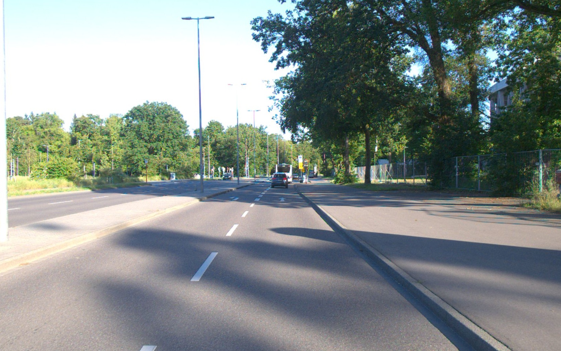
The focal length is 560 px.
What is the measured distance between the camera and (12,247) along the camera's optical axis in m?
10.3

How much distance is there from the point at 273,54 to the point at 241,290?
32435 mm

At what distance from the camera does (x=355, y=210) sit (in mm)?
20807

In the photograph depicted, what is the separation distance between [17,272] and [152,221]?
30.2 feet

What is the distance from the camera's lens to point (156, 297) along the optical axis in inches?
276

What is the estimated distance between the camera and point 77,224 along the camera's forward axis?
1477 centimetres

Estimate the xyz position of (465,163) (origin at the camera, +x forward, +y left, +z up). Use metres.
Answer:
(34.28, -11.39, 0.73)

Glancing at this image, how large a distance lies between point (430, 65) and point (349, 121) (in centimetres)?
1336

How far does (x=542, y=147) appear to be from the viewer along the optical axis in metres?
26.5

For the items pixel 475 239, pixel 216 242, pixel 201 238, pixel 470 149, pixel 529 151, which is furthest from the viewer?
pixel 470 149

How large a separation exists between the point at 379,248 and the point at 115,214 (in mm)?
10502

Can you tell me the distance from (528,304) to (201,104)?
35961mm

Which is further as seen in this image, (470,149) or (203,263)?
(470,149)

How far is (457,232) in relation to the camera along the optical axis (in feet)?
41.7

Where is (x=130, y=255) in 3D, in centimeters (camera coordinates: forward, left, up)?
(1035, 280, -142)

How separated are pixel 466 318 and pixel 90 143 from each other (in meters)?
70.6

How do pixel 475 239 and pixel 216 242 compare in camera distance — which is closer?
pixel 475 239

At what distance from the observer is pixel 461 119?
3483 centimetres

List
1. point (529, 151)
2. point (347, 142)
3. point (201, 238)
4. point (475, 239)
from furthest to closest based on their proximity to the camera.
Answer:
point (347, 142)
point (529, 151)
point (201, 238)
point (475, 239)

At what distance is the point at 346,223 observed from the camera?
16078 millimetres

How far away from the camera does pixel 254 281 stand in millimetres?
8045

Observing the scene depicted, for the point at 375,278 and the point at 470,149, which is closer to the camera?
the point at 375,278

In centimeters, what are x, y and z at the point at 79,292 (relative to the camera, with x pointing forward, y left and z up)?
(718, 260, -143)
